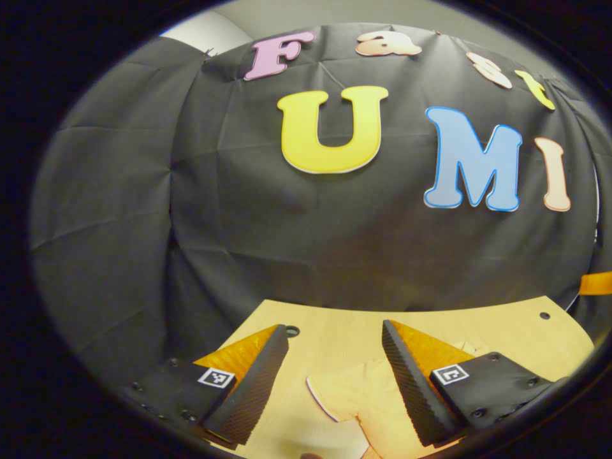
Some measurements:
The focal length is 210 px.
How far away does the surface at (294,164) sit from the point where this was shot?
24.0 inches
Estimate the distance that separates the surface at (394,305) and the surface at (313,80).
37.4 inches
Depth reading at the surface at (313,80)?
21.6 inches
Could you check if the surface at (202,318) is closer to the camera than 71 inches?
yes
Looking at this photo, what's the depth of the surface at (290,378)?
13.6 inches
